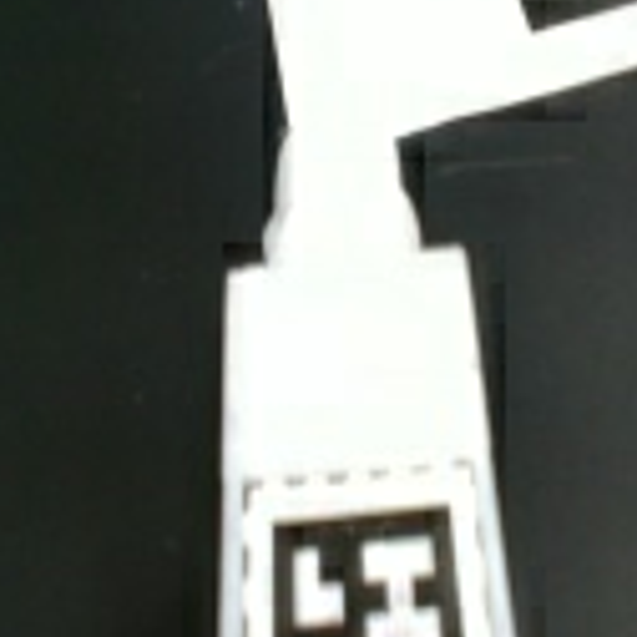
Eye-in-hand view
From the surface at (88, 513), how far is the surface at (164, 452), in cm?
About 1.3 centimeters, straight-line.
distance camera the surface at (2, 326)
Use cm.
Approximately 14.1 centimeters.
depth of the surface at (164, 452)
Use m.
0.128 meters, roughly.
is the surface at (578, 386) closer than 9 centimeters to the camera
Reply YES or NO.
NO.
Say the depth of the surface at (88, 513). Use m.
Estimated at 0.124 meters.
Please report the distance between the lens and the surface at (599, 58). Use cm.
The surface at (599, 58) sits about 16.2 centimeters away.
